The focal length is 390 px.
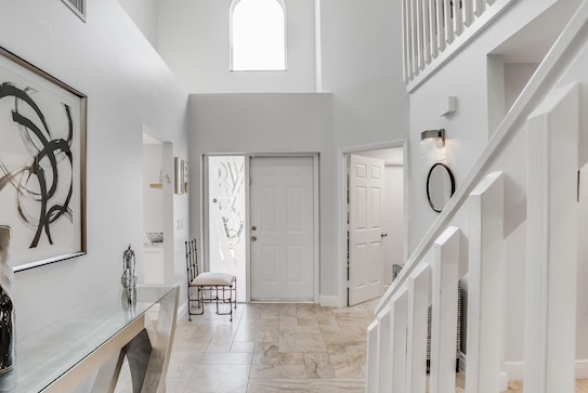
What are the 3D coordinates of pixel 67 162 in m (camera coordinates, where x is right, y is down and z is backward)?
(-1.27, -0.19, -2.17)

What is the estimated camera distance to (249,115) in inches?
202

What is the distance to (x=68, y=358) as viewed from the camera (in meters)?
1.38

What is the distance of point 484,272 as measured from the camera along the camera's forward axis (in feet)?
2.09

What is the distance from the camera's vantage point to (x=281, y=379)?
9.40ft

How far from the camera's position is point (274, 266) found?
524cm

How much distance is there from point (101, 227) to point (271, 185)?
9.47 ft

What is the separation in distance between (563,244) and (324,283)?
467 cm

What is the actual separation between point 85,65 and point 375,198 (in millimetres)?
3936

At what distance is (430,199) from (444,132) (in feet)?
1.98

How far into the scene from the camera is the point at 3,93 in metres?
1.68

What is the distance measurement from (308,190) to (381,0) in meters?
2.38

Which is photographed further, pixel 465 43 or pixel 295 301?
pixel 295 301

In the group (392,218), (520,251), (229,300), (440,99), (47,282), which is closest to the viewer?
(47,282)

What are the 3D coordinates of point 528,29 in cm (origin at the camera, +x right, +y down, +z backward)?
(134, -95, -226)

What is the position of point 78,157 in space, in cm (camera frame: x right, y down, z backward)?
(-127, -23, -227)

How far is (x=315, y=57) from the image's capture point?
6.12 meters

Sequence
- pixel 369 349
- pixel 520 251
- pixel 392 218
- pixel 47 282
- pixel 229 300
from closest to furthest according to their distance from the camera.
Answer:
pixel 369 349
pixel 47 282
pixel 520 251
pixel 229 300
pixel 392 218

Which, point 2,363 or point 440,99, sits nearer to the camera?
point 2,363

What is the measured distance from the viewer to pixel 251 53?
20.6 ft

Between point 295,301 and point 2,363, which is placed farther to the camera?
point 295,301

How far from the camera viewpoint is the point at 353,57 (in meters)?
4.75

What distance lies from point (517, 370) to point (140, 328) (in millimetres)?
2616
